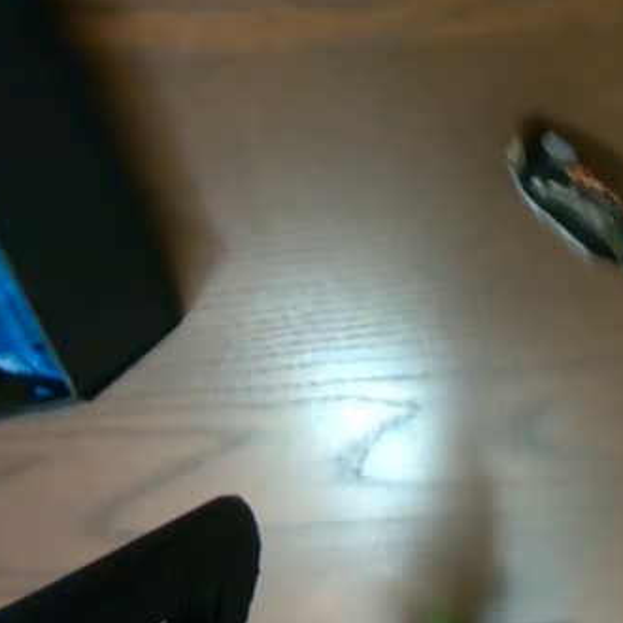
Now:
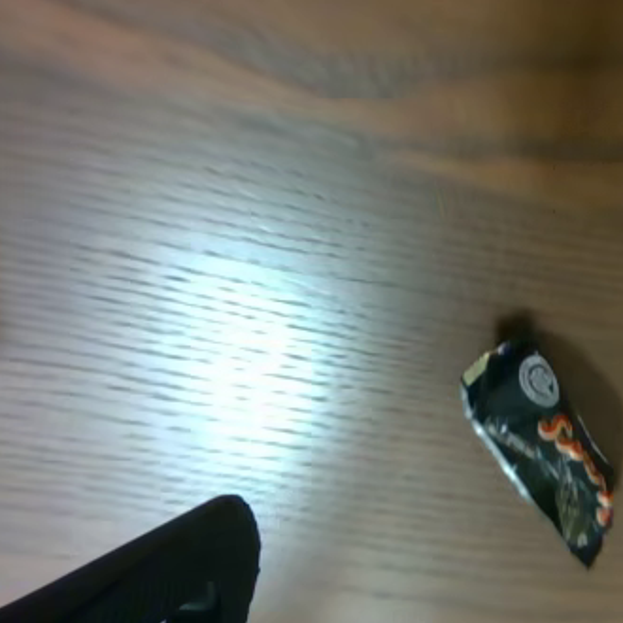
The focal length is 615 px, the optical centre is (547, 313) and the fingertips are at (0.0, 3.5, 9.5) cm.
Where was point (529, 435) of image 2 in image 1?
[562, 178]
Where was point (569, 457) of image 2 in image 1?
[595, 190]
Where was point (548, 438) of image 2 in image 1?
[576, 177]
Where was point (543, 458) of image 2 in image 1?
[579, 197]
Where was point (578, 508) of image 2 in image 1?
[616, 228]
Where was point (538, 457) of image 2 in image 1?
[576, 198]
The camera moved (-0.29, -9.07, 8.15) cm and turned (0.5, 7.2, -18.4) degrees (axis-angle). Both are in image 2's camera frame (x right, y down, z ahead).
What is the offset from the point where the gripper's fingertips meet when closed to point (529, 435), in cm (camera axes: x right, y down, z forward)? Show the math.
Match in image 1: (562, 178)
Lens distortion: small
Without the rotation = (562, 178) rotated by (-0.5, -7.2, 18.4) degrees = (527, 183)
Shift in y = 183 - 435 = -252 px
Pixels from centre = 183 - 313 = -130 px
Depth = (focal length · move down - pixels from centre · move ahead) / shift = (615 · (-9.07) - (-130) · 8.15) / (-252) = (-5578.05 - (-1059.5)) / (-252) = -4518.55 / (-252) = 17.9 cm
Right of the camera = (x - centre x) · depth / focal length = (529 - 547) · 17.9 / 615 = -0.5 cm
Down from the camera = (y - centre y) · depth / focal length = (435 - 313) · 17.9 / 615 = 3.6 cm
From the fingertips = (right, down, depth) - fingertips = (-0.5, 3.6, 17.9) - (0.0, 3.5, 9.5) = (-0.5, 0.1, 8.4) cm
Between the fingers? no
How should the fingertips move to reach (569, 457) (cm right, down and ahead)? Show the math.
Match in image 1: (595, 190)
Lens distortion: small
Without the rotation = (595, 190) rotated by (-0.5, -7.2, 18.4) degrees = (554, 205)
Shift in y = 205 - 457 = -252 px
Pixels from centre = 205 - 313 = -108 px
Depth = (focal length · move down - pixels from centre · move ahead) / shift = (615 · (-9.07) - (-108) · 8.15) / (-252) = (-5578.05 - (-880.2)) / (-252) = -4697.85 / (-252) = 18.6 cm
Right of the camera = (x - centre x) · depth / focal length = (569 - 547) · 18.6 / 615 = 0.7 cm
Down from the camera = (y - centre y) · depth / focal length = (457 - 313) · 18.6 / 615 = 4.4 cm
From the fingertips = (right, down, depth) - fingertips = (0.7, 4.4, 18.6) - (0.0, 3.5, 9.5) = (0.7, 0.9, 9.1) cm
Between the fingers? no
